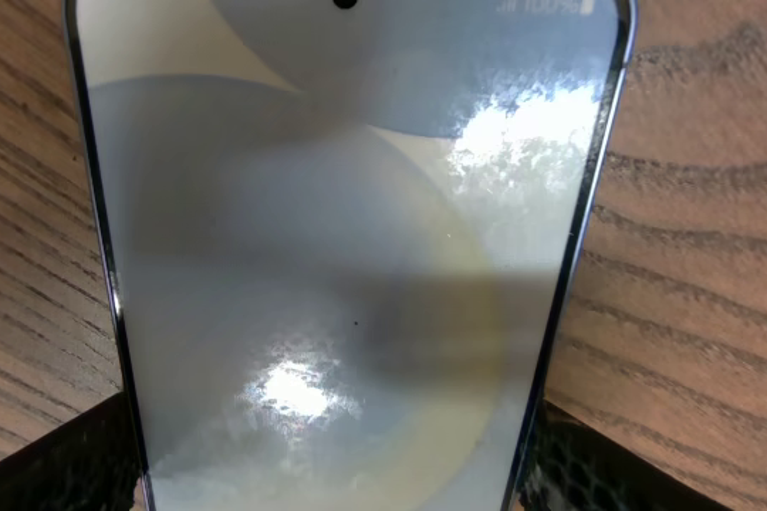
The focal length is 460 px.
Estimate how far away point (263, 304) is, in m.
0.078
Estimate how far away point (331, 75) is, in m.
0.064
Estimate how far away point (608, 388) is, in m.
0.093
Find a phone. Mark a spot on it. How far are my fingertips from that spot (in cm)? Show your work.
Where the fingertips would meet: at (330, 419), depth ≈ 9.5 cm
Phone: at (344, 146), depth ≈ 6.8 cm
Ahead = object depth - fingertip depth = 6.8 - 9.5 = -2.7 cm
Right of the fingertips ≈ 0.2 cm
Down from the fingertips ≈ -5.0 cm
Total distance = √(ahead² + right² + down²) = √((-2.7)² + 0.2² + (-5.0)²) = 5.7 cm
